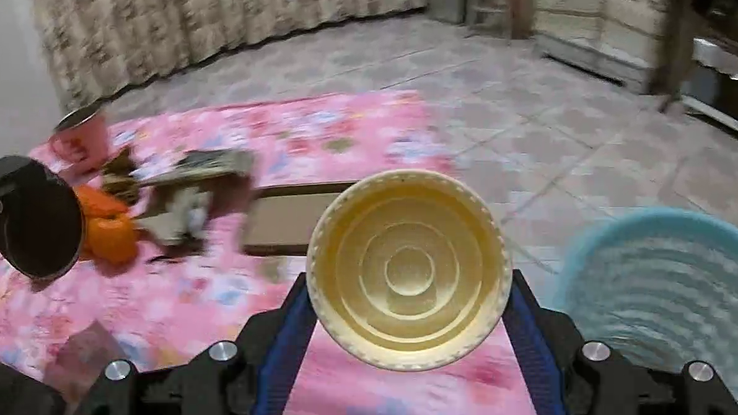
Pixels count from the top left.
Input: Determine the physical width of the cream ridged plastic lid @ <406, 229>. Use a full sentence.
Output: Width-wise, the cream ridged plastic lid @ <406, 229> comes in at 5.8 centimetres.
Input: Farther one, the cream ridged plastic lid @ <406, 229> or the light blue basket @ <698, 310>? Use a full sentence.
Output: Comparing the cream ridged plastic lid @ <406, 229> with the light blue basket @ <698, 310>, the object at greater depth is the light blue basket.
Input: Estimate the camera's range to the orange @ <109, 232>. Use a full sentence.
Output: Seen from the camera, the orange @ <109, 232> lies at a depth of 23.8 centimetres.
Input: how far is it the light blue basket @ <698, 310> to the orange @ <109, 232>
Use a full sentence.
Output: The light blue basket @ <698, 310> and the orange @ <109, 232> sit about 52.6 centimetres from each other.
